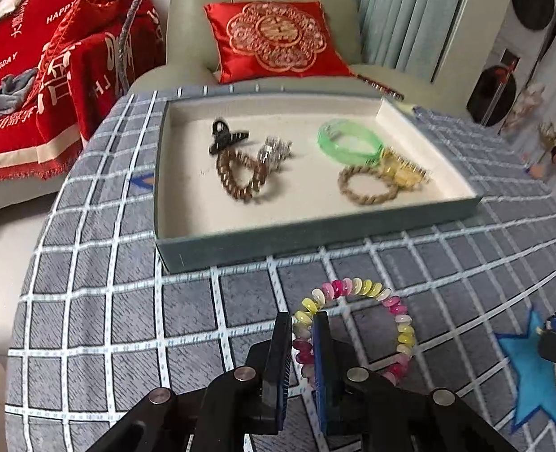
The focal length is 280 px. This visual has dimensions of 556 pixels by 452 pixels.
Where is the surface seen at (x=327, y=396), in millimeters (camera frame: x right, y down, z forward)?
(13, 49, 68)

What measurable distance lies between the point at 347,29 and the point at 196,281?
1.163m

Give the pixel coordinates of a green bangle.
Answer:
(349, 142)

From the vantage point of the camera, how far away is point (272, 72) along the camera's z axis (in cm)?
69.8

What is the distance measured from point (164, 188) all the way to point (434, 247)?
0.231m

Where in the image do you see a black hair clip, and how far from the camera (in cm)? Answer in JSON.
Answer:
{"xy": [226, 136], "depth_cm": 25.7}

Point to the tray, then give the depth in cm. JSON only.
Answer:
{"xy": [318, 234], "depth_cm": 18.7}

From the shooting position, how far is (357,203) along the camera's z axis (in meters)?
0.232

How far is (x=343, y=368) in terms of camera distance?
79 millimetres

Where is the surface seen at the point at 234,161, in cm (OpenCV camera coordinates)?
(-4.1, -6.0, 25.0)

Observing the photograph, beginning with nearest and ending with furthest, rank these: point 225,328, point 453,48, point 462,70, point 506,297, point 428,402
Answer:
point 428,402, point 225,328, point 506,297, point 453,48, point 462,70

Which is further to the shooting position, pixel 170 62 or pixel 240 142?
pixel 170 62

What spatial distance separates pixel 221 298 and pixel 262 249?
42 millimetres

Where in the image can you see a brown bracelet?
(241, 178)

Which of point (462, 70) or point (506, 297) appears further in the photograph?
point (462, 70)

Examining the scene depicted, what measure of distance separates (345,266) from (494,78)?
5.553 ft

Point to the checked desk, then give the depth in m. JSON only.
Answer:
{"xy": [121, 284], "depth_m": 0.168}

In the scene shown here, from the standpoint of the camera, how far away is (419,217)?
8.34 inches

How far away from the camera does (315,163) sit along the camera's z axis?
26.4 cm

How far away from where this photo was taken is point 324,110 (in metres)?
0.343

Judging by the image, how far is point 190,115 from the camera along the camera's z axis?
29.7cm

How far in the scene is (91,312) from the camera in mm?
151
